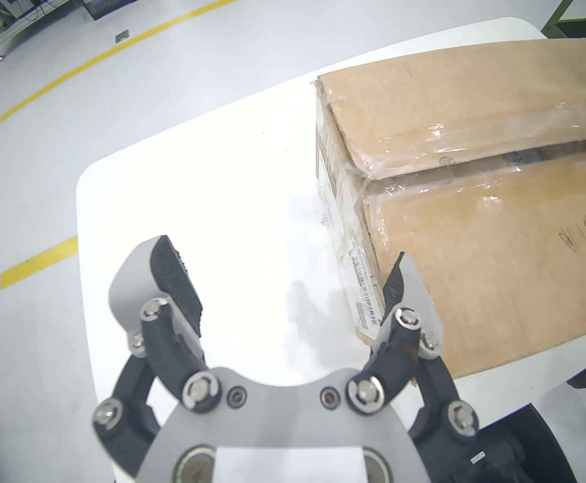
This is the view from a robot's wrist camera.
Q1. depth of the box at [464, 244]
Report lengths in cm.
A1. around 14.2cm

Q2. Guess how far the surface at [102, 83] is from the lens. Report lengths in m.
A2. around 1.410m

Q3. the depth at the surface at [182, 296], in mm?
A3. around 106mm

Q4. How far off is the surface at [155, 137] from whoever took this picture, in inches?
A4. around 16.2in

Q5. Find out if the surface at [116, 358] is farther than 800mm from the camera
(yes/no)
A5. no

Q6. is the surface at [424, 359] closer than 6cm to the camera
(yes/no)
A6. no

